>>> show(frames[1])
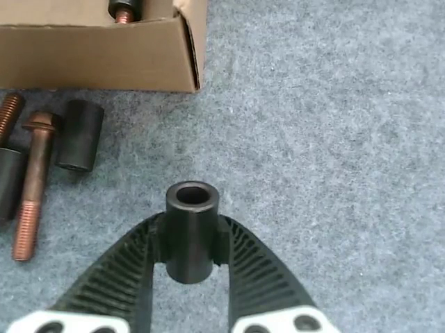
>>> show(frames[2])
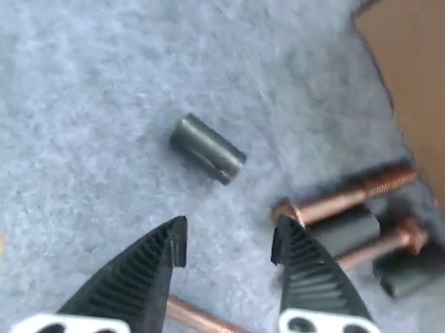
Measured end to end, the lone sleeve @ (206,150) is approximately 0.035m.
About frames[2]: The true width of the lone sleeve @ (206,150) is 0.017m.
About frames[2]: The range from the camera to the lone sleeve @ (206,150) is 0.138m.
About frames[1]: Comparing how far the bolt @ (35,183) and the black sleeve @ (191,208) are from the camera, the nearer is the black sleeve.
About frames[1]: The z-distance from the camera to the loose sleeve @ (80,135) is 0.164m.
